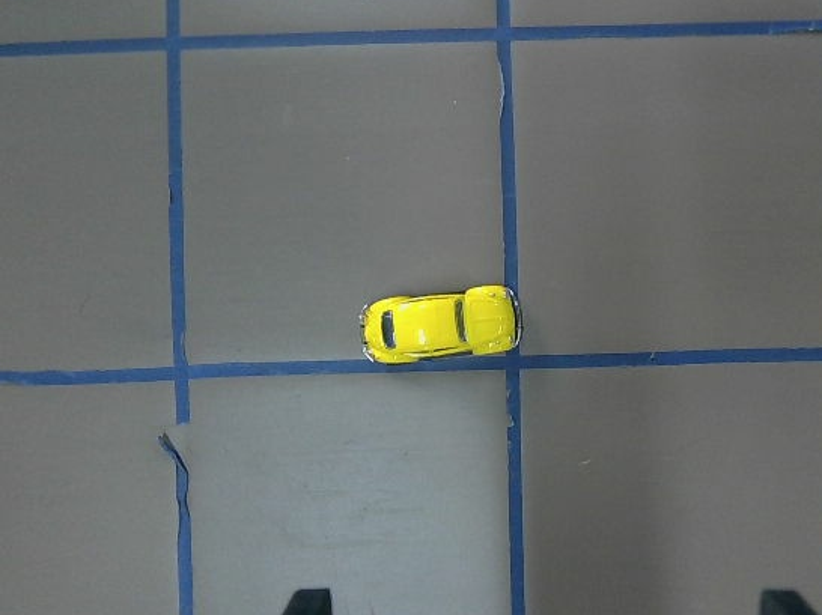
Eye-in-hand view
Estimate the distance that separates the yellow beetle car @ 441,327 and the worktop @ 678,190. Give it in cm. 20.1 centimeters.
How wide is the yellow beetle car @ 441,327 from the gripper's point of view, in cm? 4.3 centimeters.
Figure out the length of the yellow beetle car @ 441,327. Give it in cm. 11.2 centimeters.
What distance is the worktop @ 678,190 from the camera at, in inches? 19.9 inches.
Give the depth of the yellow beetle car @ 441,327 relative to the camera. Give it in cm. 46.8 centimeters.
